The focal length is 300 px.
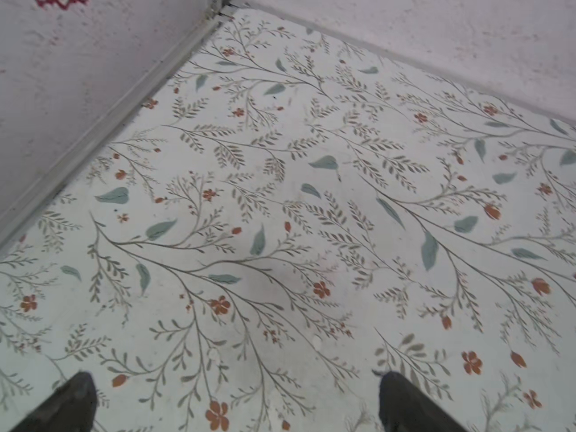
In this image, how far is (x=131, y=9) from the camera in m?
0.363

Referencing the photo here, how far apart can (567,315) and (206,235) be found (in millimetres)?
326

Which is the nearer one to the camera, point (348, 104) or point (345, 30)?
point (348, 104)

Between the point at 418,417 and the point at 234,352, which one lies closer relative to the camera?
the point at 418,417

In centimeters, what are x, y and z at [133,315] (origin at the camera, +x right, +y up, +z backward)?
(-13.2, -7.9, -23.4)

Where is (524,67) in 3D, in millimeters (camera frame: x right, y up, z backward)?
(300, 181, -451)

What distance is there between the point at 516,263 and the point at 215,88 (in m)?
0.364

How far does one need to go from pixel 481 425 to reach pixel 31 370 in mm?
344

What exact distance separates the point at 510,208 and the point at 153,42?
0.494m

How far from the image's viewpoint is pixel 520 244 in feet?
1.099

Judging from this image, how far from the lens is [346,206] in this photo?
1.055 feet

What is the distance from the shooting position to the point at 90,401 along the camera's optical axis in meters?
0.071

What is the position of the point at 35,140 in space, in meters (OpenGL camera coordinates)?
(-0.290, 0.082, -0.300)

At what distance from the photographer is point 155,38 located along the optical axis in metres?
0.422

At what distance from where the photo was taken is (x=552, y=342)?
293 millimetres

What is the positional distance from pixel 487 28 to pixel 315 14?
8.98 inches

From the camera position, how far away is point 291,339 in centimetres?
25.1

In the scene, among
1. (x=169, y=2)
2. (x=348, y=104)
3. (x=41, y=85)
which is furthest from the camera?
(x=169, y=2)

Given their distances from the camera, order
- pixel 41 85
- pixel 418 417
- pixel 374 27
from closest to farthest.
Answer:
pixel 418 417 → pixel 41 85 → pixel 374 27

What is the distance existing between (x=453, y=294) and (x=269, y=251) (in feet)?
0.551

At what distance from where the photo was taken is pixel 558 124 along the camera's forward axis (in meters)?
0.430

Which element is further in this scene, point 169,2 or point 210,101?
point 169,2

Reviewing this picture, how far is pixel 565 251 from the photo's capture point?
1.115ft
